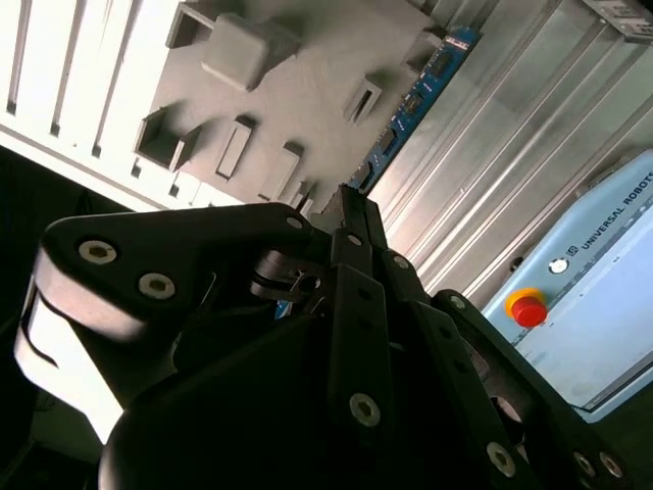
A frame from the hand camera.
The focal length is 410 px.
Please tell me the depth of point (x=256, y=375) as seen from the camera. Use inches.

about 2.8in

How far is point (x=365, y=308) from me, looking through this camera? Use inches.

about 3.7in

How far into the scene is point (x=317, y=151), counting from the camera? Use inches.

about 14.2in

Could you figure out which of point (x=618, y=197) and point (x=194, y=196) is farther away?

point (x=194, y=196)

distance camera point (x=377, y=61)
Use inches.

about 12.6in

